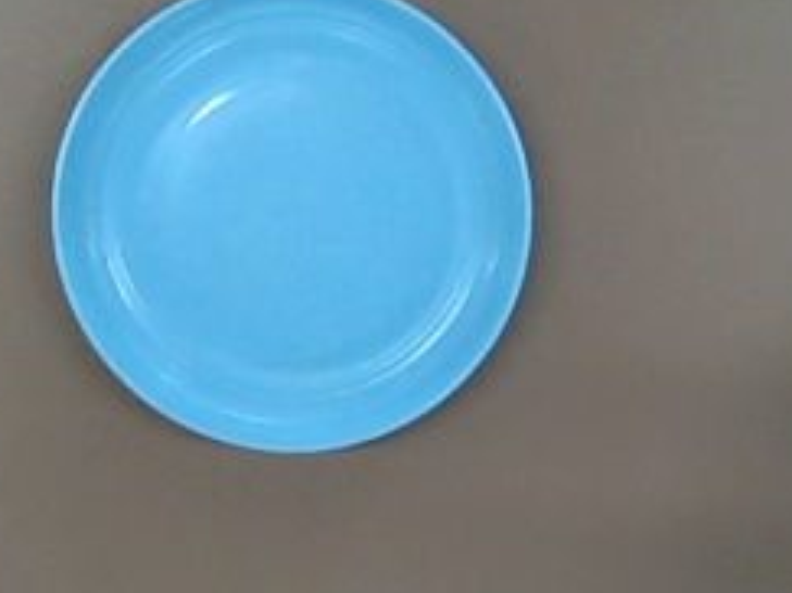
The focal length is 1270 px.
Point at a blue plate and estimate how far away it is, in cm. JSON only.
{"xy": [291, 216], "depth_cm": 54.5}
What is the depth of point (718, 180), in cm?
54.7
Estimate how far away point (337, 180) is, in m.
0.543
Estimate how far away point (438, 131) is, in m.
0.538
